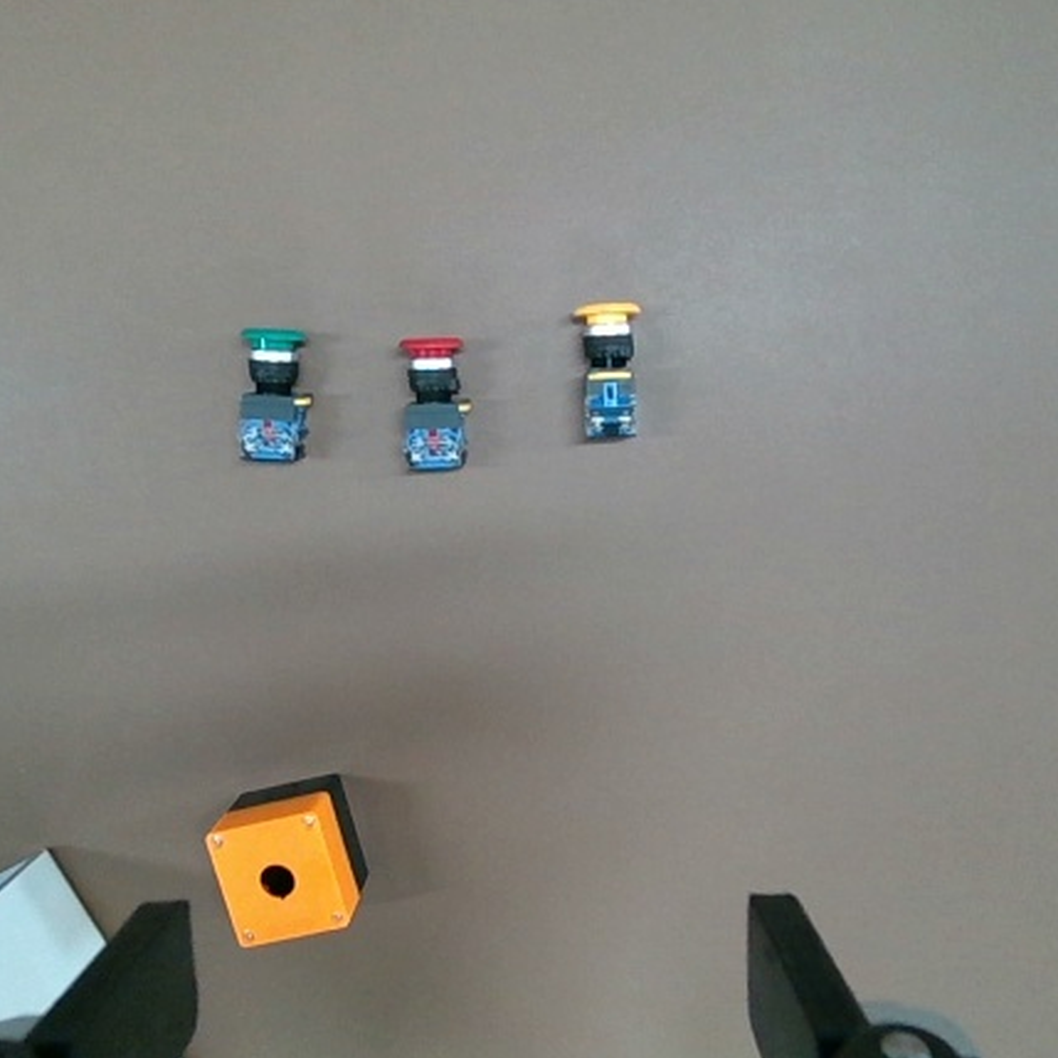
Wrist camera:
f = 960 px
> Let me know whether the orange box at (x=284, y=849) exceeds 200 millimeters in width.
no
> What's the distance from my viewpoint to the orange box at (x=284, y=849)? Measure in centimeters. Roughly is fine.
58
